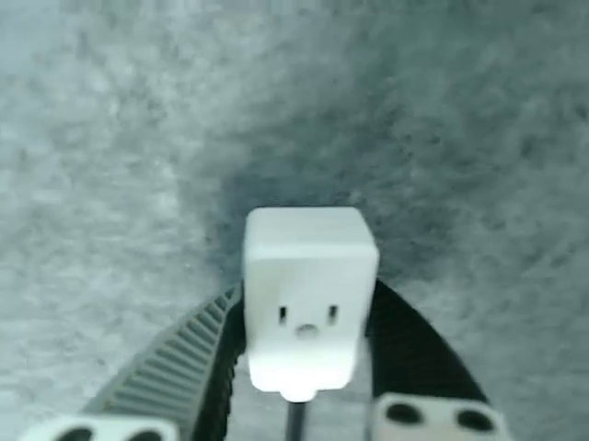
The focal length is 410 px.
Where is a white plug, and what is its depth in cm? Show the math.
Location: (309, 257)
Edge pixels: (245, 305), (369, 305)
Size in the image = 369 − 245 = 124 px
Actual size ≈ 2.9 cm
Depth = focal length × actual size / size in the image = 410 × 2.9 / 124 = 9.6 cm
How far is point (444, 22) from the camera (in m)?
0.086
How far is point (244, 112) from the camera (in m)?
0.093
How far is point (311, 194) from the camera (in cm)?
10.3
